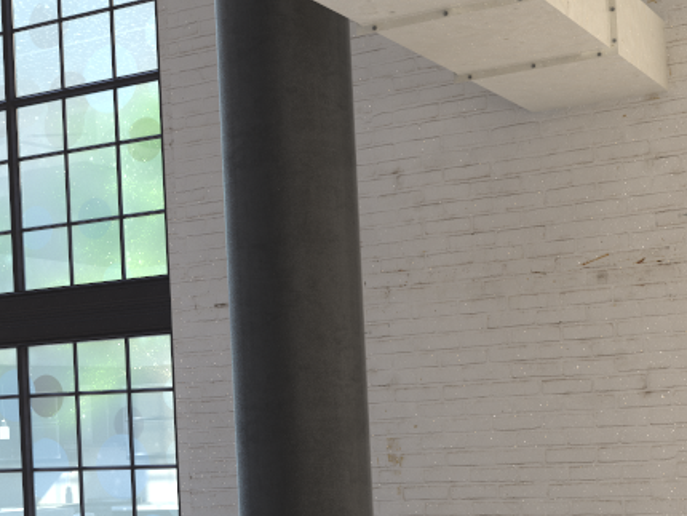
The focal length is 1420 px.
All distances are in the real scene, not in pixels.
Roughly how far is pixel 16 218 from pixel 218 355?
176 cm

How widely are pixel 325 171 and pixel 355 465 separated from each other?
112 centimetres

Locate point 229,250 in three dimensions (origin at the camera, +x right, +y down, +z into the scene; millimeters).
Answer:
(-446, -31, 5533)

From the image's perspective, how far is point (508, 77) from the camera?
577cm

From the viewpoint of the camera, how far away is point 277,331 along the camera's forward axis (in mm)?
5335

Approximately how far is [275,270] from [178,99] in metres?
2.22

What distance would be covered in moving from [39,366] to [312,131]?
3.21 m

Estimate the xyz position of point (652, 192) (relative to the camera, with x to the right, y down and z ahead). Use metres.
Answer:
(1.31, -0.27, 6.21)

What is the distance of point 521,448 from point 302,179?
1.77 metres

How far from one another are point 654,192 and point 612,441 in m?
1.08

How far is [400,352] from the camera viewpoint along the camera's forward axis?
6.66 m

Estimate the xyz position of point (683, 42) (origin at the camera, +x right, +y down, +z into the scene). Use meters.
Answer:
(1.41, -0.89, 6.21)

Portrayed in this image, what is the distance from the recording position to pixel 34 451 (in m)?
7.96

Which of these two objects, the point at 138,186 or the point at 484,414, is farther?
the point at 138,186

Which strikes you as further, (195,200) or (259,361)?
(195,200)

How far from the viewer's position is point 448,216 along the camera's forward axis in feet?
21.7

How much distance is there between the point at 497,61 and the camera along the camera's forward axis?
5508 millimetres

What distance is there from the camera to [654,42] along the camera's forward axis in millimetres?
6043

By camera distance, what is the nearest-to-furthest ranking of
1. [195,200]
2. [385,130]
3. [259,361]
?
1. [259,361]
2. [385,130]
3. [195,200]

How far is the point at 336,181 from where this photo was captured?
5.47 meters

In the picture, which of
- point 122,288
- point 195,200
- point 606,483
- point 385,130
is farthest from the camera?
point 122,288

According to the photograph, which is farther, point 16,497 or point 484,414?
point 16,497

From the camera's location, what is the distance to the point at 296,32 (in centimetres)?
546
